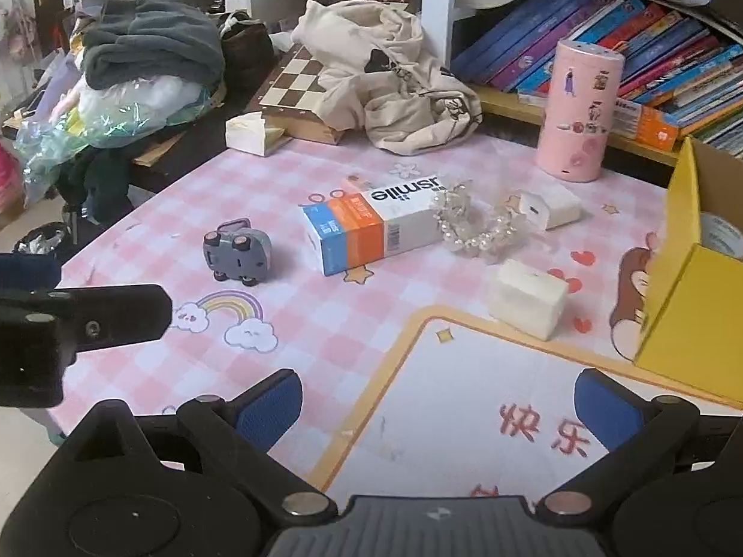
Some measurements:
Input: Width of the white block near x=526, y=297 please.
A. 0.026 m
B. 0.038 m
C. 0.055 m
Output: C. 0.055 m
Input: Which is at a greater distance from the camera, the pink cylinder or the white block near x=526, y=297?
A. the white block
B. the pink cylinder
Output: B. the pink cylinder
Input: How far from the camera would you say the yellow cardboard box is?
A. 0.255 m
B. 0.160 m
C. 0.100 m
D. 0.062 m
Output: A. 0.255 m
